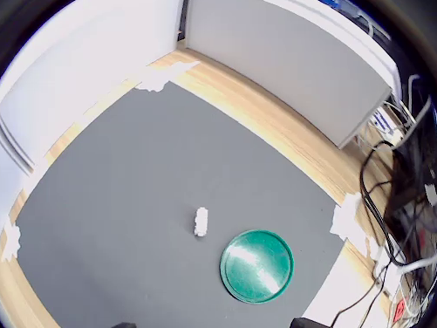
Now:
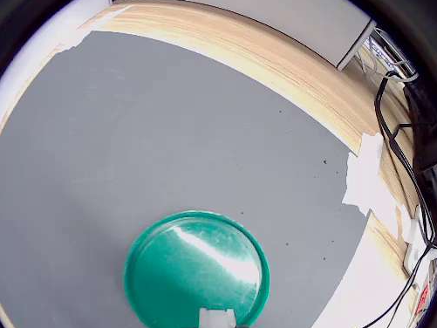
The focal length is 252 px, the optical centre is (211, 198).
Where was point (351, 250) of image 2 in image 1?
[334, 258]
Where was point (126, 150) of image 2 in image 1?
[221, 194]
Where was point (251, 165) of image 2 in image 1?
[285, 210]
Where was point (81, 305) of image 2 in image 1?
[178, 285]
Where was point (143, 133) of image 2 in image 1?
[230, 185]
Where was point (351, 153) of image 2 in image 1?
[337, 205]
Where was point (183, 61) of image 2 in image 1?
[249, 141]
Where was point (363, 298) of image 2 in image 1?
[342, 289]
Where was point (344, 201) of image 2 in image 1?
[331, 231]
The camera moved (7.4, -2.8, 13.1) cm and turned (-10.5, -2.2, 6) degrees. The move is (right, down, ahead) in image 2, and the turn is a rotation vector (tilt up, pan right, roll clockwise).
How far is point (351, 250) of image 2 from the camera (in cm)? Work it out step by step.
In image 1: (334, 258)
Lens distortion: too large to triangulate
Depth by eye: about 14.8 cm
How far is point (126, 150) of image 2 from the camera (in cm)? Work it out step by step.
In image 1: (221, 194)
Lens distortion: too large to triangulate
Depth by eye: about 15.2 cm
